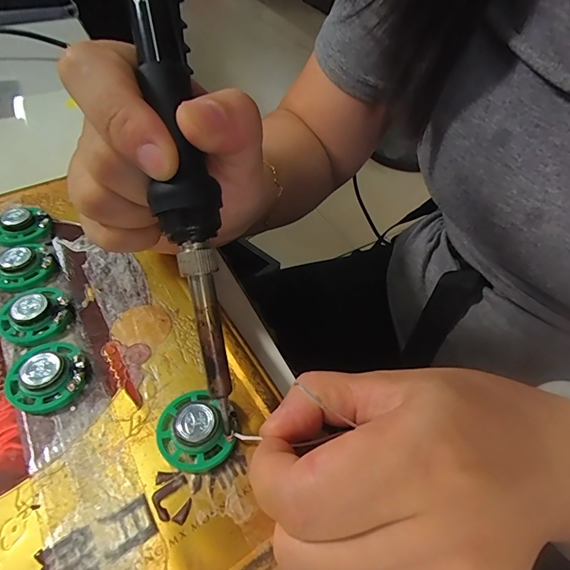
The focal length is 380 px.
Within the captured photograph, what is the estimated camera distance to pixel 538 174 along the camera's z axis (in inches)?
7.54

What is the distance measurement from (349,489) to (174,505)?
0.065m

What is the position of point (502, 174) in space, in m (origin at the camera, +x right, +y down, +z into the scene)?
(0.115, -0.058, 0.203)

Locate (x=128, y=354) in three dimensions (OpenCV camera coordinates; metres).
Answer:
(-0.064, 0.029, 0.157)

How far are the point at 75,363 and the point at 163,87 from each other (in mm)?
106

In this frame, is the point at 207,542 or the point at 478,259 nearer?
the point at 207,542

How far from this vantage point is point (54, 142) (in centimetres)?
36.0

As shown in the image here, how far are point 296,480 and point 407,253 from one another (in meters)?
0.308

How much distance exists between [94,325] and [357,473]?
127 millimetres

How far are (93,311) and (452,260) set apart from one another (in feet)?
0.894

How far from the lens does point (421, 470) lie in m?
0.089

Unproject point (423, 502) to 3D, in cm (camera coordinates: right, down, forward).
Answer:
(3.2, 5.0, 8.7)

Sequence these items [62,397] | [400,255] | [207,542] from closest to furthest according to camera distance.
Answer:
[207,542], [62,397], [400,255]

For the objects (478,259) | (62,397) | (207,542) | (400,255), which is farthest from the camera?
(400,255)

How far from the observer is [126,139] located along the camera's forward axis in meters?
0.108

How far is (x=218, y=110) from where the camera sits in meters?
0.117

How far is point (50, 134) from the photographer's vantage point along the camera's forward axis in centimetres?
34.9

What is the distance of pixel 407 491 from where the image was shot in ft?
0.290

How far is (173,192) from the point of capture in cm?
11.7

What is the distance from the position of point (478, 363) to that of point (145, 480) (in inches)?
9.43

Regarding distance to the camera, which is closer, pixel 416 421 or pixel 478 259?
pixel 416 421

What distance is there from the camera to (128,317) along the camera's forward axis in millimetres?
169

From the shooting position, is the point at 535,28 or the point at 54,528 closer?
the point at 54,528
